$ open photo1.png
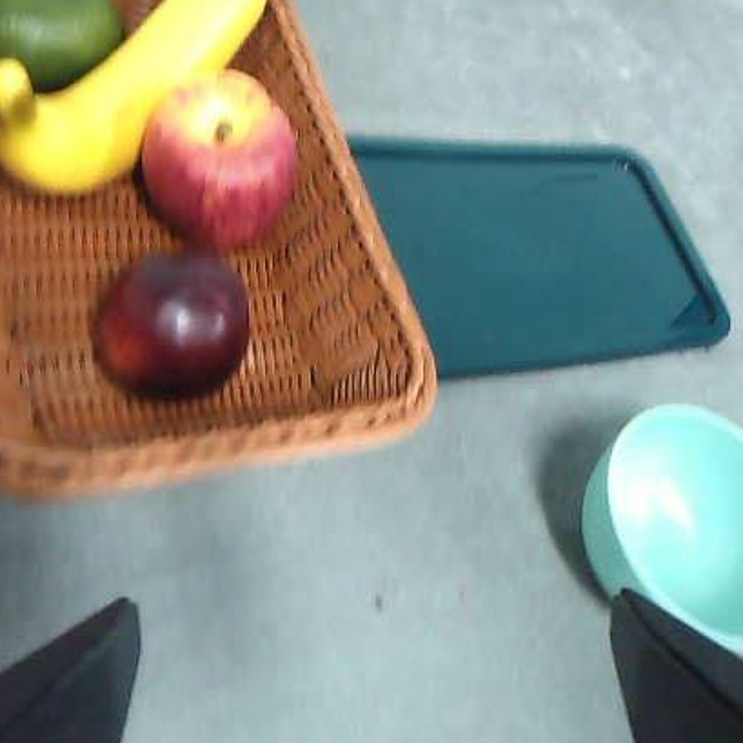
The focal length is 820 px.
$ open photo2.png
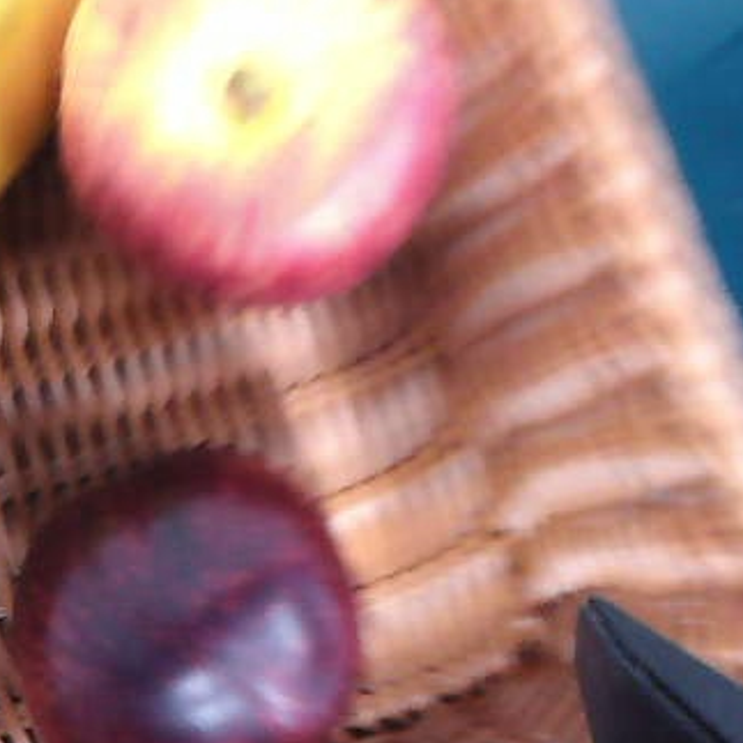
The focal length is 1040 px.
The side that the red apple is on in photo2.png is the left.
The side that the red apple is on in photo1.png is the left.
